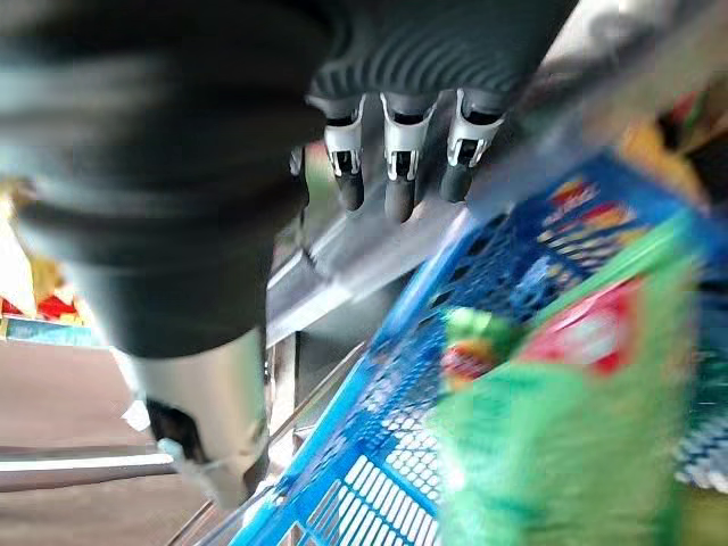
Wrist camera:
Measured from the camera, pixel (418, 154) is 15cm away.
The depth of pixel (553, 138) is 16cm.
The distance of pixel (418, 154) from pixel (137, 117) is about 13cm.
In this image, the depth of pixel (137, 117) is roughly 4cm.
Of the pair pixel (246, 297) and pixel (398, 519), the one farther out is pixel (398, 519).
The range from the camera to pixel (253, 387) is 8cm.
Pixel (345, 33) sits 6cm from the camera.
